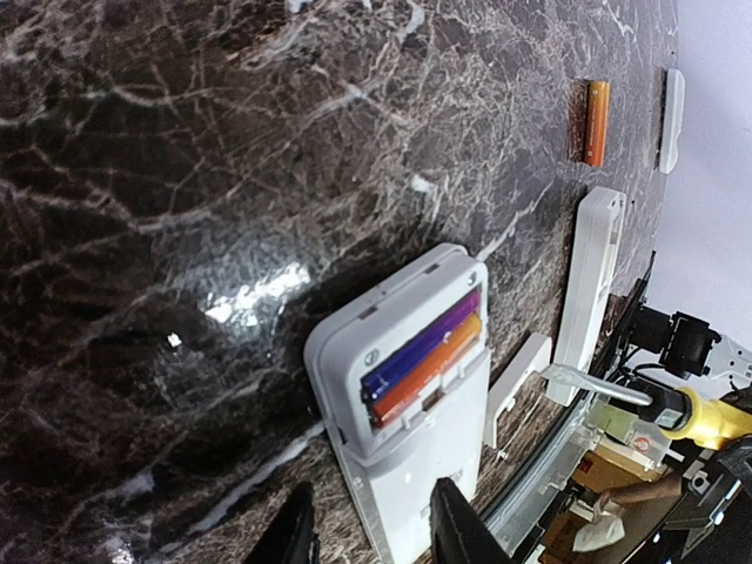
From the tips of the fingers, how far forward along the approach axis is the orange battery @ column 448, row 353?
2.4 cm
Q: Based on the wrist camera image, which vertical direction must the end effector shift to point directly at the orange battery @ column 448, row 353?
up
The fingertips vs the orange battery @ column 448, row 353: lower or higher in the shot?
lower
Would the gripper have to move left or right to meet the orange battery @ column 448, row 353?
right
